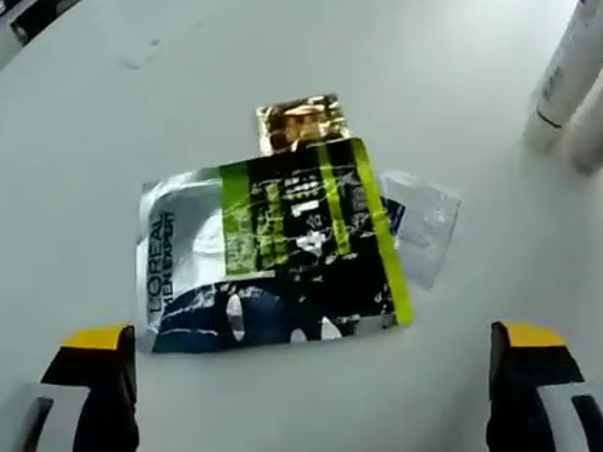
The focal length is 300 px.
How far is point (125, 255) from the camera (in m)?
0.17
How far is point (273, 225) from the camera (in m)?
0.18
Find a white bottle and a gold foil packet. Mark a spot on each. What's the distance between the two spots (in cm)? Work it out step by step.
White bottle: at (545, 132), depth ≈ 18.1 cm
Gold foil packet: at (303, 122), depth ≈ 21.9 cm
Difference in the image plane ≈ 18.7 cm
Depth difference = 21.9 - 18.1 = 3.8 cm
Straight-line distance = √(difference in the image plane² + depth difference²) = √(18.7² + 3.8²) = 19.1 cm
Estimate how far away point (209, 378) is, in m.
0.14
